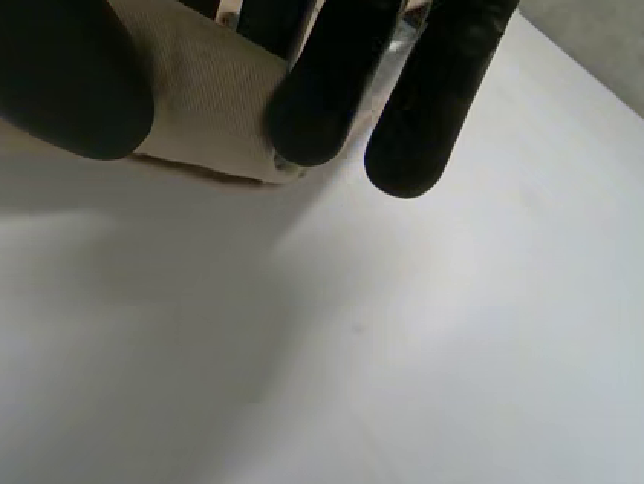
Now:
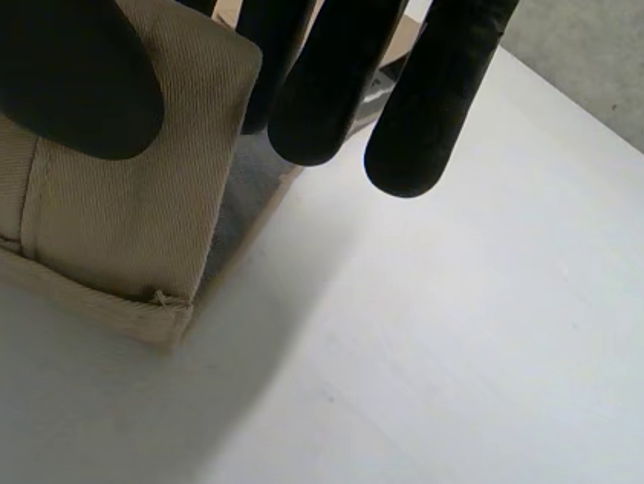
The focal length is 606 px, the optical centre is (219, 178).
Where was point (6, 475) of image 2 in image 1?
out of view
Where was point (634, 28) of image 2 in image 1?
out of view
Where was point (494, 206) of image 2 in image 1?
out of view
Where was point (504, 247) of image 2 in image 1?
out of view
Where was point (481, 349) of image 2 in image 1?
out of view
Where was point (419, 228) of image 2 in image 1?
out of view
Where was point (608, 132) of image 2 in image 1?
out of view
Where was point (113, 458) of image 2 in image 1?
out of view
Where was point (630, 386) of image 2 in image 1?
out of view
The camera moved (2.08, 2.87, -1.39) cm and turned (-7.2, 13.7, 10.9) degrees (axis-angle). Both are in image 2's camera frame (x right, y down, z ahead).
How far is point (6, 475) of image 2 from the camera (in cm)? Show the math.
Same point in image 1: out of view, so can't triangulate
Depth by eye ~ 12.1 cm
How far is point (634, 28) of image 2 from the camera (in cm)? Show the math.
Same point in image 1: out of view, so can't triangulate
Depth by eye ~ 55.6 cm
